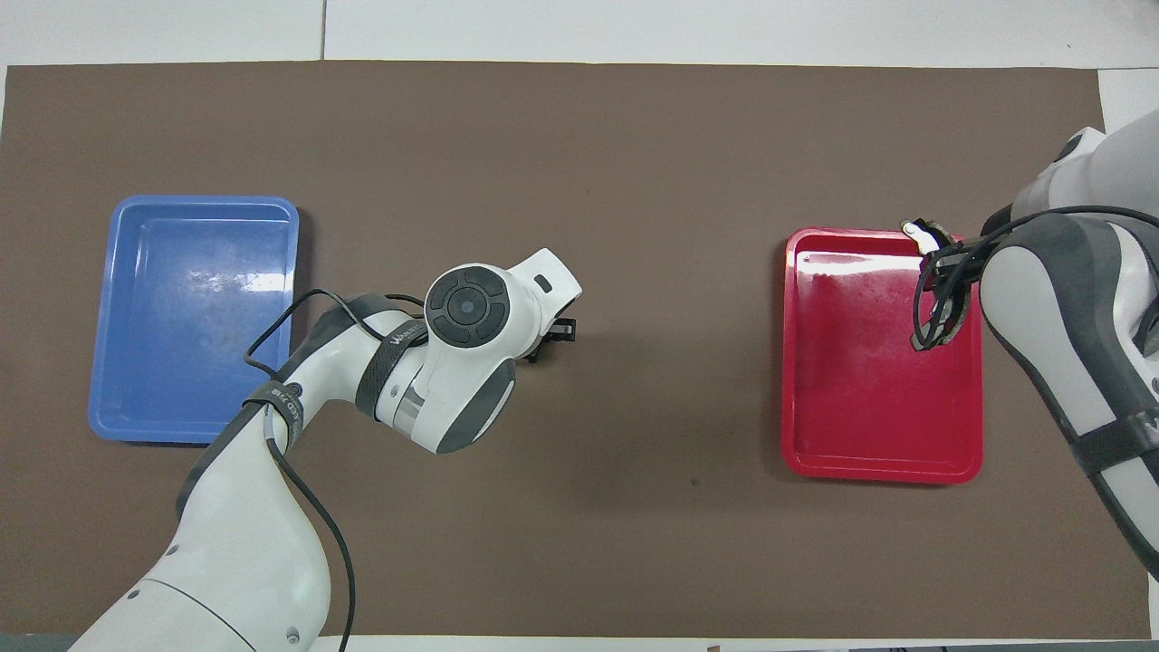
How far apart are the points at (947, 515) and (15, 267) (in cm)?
133.3
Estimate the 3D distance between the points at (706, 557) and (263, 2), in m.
1.01
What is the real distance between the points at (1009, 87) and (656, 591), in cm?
86.5
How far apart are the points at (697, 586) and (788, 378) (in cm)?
30.0
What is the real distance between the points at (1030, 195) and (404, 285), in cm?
71.8
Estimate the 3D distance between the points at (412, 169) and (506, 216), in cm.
15.1
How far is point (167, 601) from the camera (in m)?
0.35
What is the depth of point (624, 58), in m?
0.90
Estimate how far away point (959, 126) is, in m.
0.88
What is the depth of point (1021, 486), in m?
0.84
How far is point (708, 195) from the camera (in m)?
0.88
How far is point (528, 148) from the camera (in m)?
0.89
